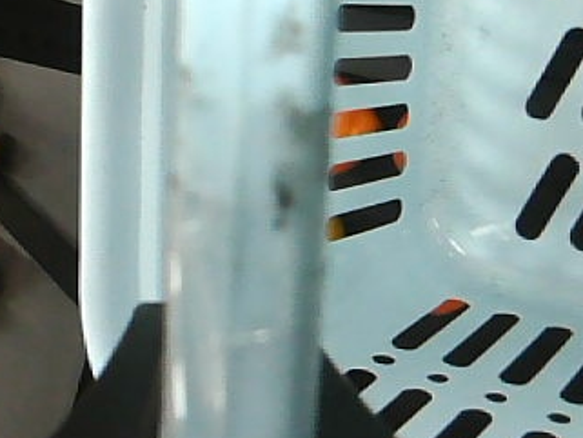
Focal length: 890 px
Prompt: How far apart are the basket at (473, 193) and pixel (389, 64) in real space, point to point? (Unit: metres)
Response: 0.052 metres.

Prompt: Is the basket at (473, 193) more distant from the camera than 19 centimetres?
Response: Yes.

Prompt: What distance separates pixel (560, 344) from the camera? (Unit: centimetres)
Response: 28.0 centimetres.

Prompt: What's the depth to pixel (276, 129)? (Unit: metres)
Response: 0.076 metres.

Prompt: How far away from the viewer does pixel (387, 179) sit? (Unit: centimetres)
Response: 29.5 centimetres.

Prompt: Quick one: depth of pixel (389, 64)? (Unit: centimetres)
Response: 28.8 centimetres.

